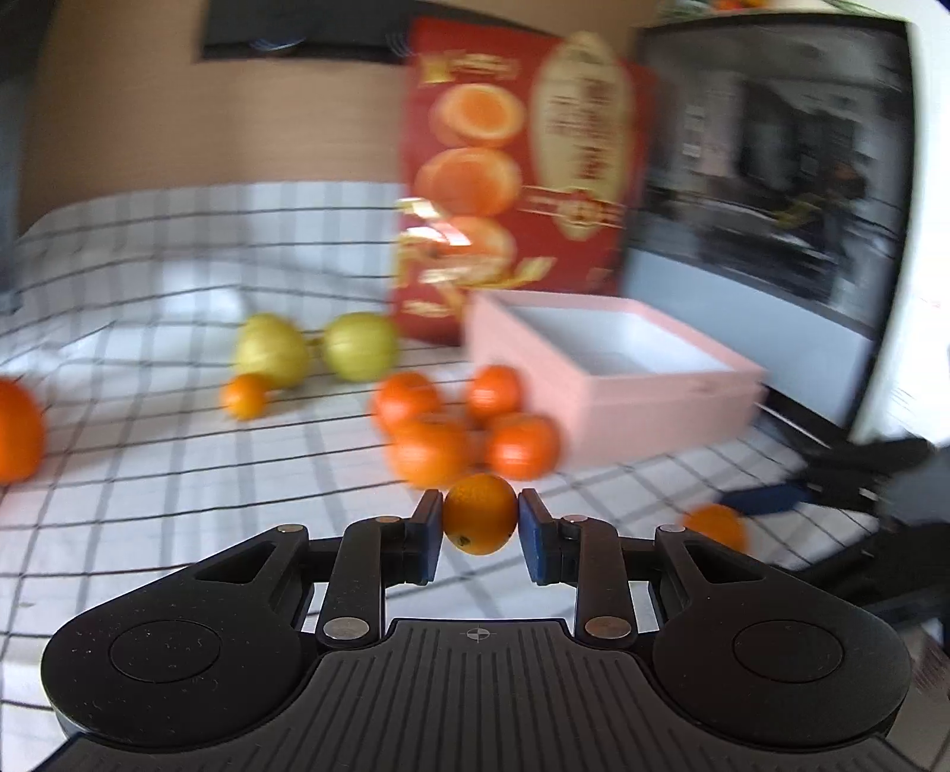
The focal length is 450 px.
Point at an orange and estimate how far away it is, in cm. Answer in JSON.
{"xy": [480, 510], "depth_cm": 13.5}
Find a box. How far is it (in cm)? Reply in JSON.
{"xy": [631, 384], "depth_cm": 26.5}
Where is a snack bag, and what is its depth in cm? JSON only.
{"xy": [526, 143], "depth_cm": 38.1}
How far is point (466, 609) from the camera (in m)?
0.177
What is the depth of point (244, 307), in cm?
35.9
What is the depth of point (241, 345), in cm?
29.3
